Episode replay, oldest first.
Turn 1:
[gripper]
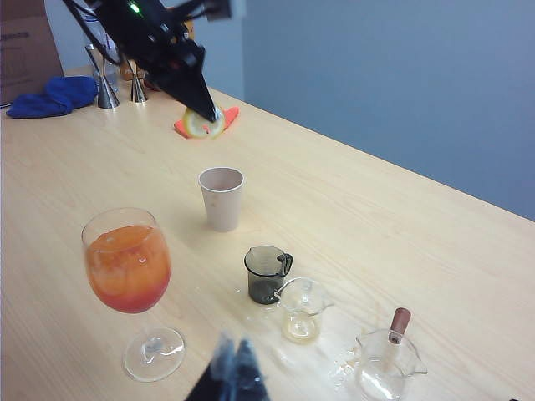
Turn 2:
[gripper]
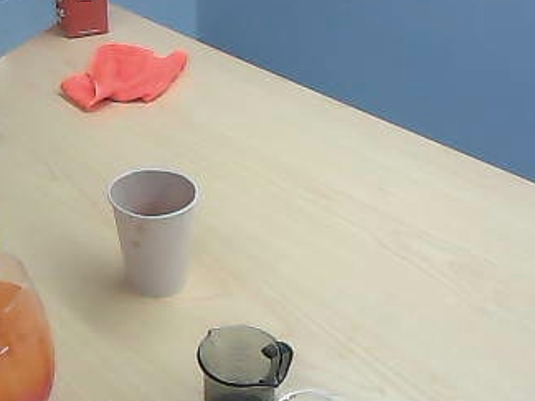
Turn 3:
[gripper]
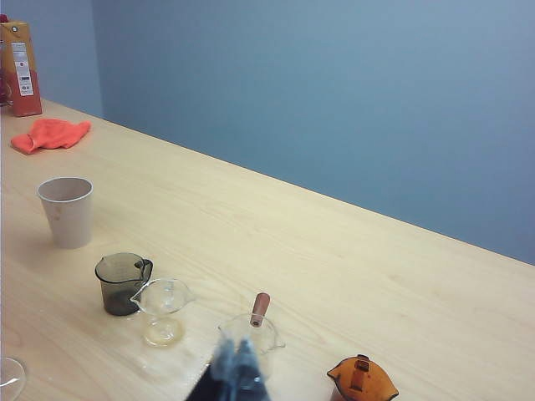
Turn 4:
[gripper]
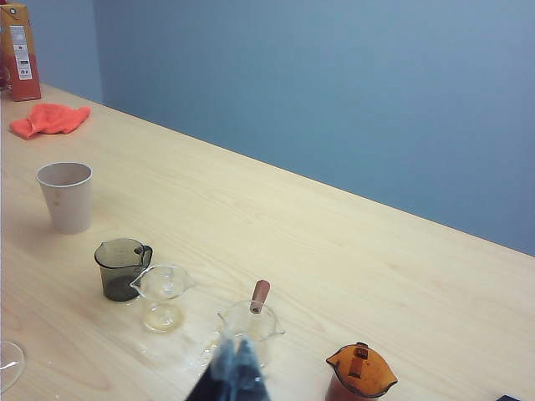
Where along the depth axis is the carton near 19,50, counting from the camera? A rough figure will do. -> about 95 cm
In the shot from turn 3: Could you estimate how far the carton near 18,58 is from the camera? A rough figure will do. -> about 96 cm
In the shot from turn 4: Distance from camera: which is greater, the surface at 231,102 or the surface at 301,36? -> the surface at 231,102
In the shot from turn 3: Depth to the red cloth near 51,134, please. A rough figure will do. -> about 90 cm
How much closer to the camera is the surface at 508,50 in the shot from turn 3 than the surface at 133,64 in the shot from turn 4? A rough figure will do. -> 71 cm
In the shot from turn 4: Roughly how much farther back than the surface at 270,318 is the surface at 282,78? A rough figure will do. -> about 121 cm
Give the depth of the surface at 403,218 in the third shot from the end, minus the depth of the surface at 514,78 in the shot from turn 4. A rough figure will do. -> -59 cm
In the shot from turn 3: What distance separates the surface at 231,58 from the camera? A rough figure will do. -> about 176 cm
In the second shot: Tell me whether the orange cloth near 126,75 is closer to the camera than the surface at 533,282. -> nope
